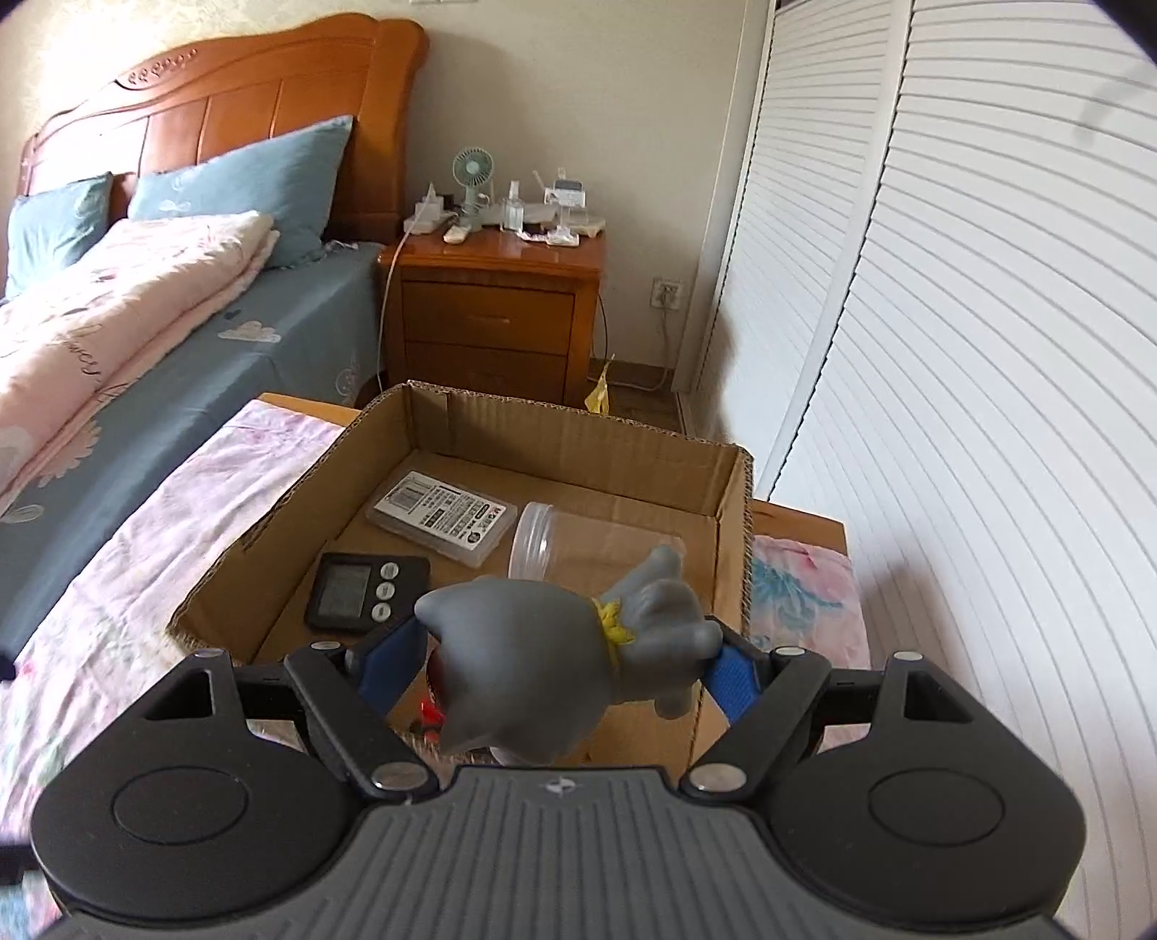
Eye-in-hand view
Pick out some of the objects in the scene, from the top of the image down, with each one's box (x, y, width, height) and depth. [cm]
1. blue pillow: [128, 116, 225, 152], 93.0 cm
2. green desk fan: [453, 148, 41, 84], 107.2 cm
3. clear plastic bottle: [502, 180, 23, 53], 112.9 cm
4. wooden nightstand: [385, 228, 220, 178], 109.0 cm
5. cardboard box: [168, 383, 583, 394], 25.5 cm
6. white labeled package: [367, 471, 151, 97], 33.6 cm
7. clear plastic jar: [508, 503, 178, 94], 34.2 cm
8. pink blanket: [750, 536, 121, 212], 34.2 cm
9. black digital timer: [305, 553, 125, 80], 28.7 cm

